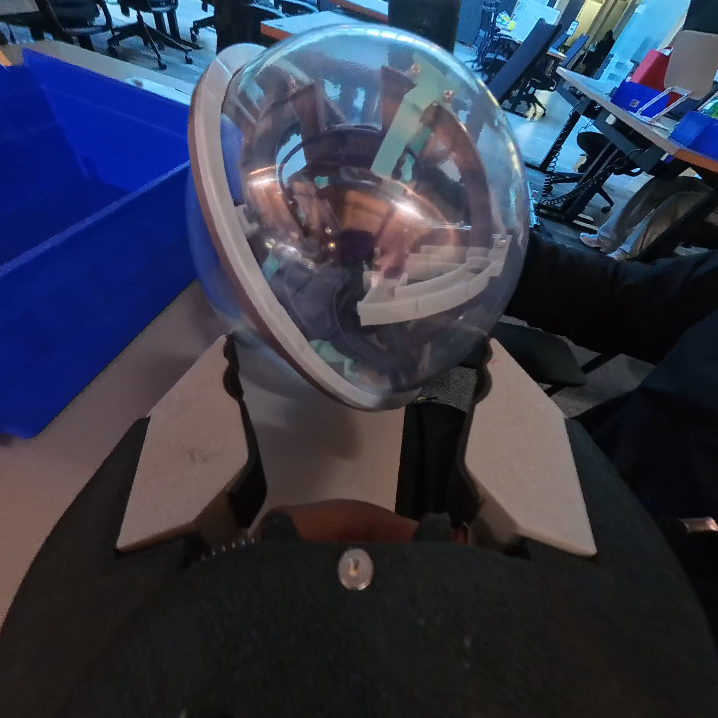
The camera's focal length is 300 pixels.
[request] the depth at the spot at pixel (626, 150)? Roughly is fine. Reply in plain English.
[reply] Looking through the camera, the spot at pixel (626, 150) is about 169cm away.
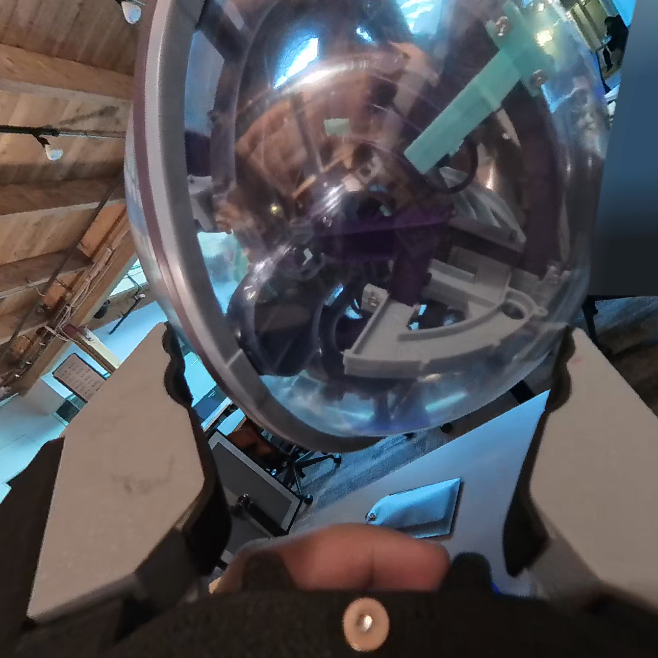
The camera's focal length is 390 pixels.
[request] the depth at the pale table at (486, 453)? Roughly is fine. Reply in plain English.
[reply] Looking through the camera, the pale table at (486, 453) is about 69cm away.
